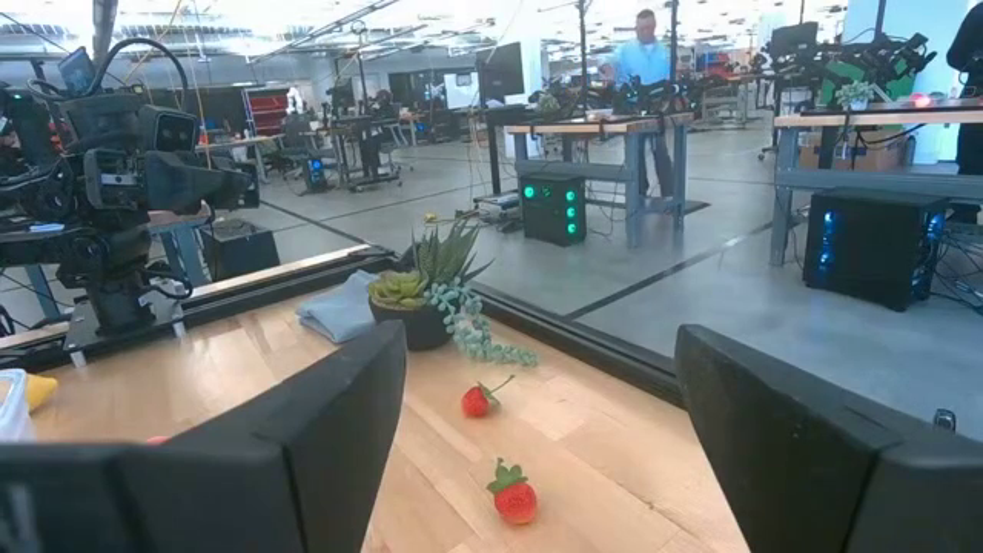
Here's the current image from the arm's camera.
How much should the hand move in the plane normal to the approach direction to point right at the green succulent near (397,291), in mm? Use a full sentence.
Move the gripper 113 mm to the left and 142 mm down.
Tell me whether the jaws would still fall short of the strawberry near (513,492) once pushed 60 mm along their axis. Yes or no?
yes
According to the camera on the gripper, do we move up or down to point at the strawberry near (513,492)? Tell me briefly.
Shift down, then it points at the strawberry near (513,492).
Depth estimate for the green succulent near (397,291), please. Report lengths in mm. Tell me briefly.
About 526 mm from the camera.
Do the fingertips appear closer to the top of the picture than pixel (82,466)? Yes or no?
Yes.
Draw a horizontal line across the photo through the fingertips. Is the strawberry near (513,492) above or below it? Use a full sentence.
The strawberry near (513,492) appears below the fingertips in the photo.
